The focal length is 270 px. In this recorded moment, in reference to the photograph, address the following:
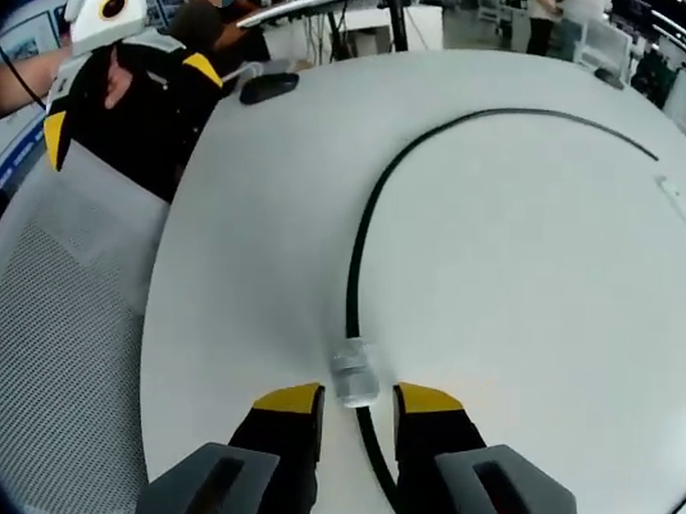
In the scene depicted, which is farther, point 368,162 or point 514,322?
point 368,162

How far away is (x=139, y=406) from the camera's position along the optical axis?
0.517ft

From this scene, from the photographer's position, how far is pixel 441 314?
0.142 metres

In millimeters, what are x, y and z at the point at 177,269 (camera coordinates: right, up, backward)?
(-138, -11, -197)

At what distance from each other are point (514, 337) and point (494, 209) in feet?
0.312

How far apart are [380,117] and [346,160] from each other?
0.282ft

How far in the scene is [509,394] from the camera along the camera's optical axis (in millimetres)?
108

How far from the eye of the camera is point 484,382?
116 millimetres

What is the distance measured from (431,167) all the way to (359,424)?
194mm

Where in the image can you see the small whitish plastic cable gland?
(355,376)

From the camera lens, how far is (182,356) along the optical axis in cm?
15.3

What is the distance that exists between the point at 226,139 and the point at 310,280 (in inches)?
10.17

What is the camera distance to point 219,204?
9.13 inches

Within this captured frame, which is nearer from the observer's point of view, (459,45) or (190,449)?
(190,449)

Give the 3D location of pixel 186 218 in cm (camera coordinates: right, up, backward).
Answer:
(-15.3, 3.7, -23.3)

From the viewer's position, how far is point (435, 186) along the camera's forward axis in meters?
0.196

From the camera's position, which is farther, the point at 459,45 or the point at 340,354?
the point at 459,45

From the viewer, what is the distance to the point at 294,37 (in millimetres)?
1269
